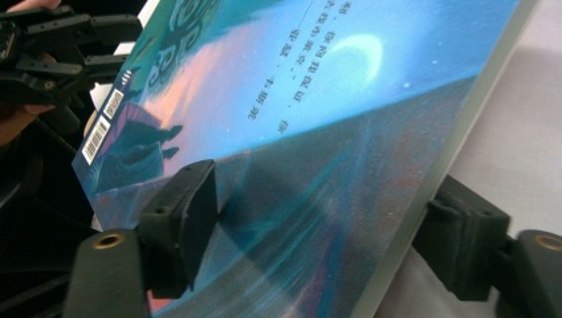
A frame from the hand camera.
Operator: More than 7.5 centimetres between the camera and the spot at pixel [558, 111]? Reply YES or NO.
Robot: YES
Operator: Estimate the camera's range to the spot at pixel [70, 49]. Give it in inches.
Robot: The spot at pixel [70, 49] sits about 10.2 inches away.
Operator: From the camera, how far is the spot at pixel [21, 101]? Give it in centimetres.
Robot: Close to 21.1 centimetres.
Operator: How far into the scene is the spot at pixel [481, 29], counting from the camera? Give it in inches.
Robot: The depth is 2.9 inches.
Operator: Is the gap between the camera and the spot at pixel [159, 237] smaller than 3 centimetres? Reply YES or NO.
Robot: NO
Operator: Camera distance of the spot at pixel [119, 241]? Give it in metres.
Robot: Somewhere near 0.065 metres.
